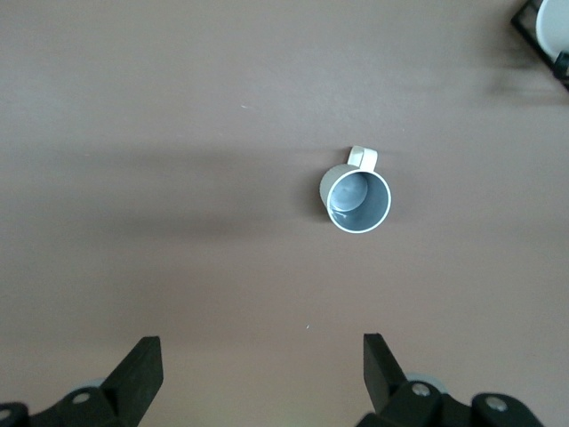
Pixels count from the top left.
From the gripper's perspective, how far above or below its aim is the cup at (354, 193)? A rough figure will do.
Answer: up by 50mm
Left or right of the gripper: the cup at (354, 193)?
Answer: right
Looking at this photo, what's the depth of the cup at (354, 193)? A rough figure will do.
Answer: about 521mm
